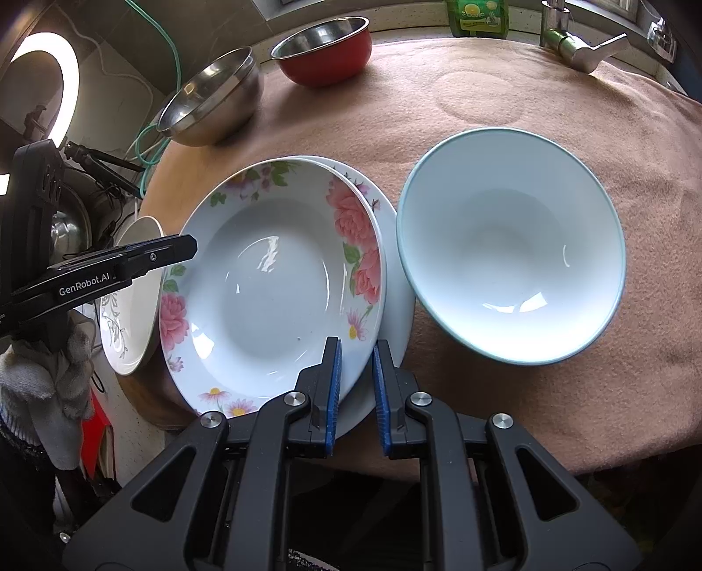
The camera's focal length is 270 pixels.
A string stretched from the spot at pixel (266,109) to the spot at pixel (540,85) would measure 11.8 inches.
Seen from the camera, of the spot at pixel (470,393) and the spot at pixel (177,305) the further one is the spot at pixel (177,305).
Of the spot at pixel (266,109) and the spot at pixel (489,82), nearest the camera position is the spot at pixel (489,82).
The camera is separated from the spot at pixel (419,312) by 6.1 inches.
